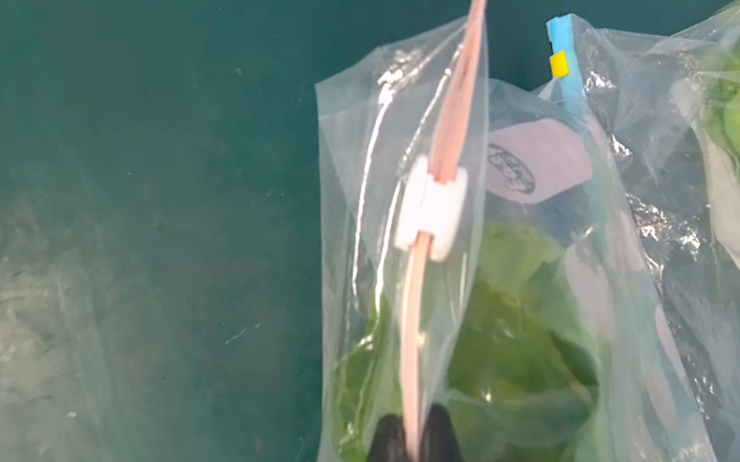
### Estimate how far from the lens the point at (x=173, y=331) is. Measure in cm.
Close to 23.5 cm.

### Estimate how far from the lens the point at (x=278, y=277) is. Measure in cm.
Close to 24.9 cm.

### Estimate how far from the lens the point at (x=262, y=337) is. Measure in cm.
Close to 24.3 cm.

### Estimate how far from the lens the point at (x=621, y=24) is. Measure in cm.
Close to 32.7 cm.

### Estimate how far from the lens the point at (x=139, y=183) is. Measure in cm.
Close to 24.0 cm.

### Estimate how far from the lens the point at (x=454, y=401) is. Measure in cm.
Close to 10.5 cm.

